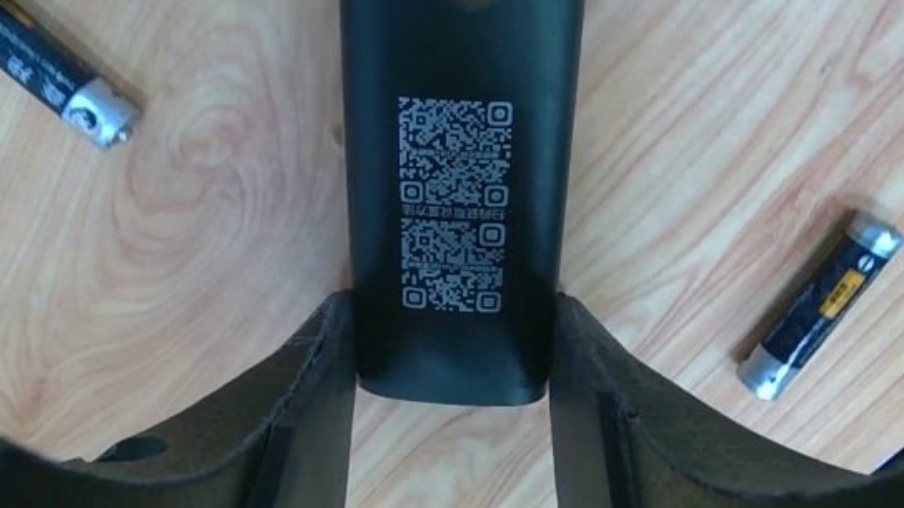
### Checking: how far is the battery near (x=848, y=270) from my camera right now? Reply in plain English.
Roughly 138 mm.

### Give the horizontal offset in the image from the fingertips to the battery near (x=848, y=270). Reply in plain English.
Looks like 76 mm right.

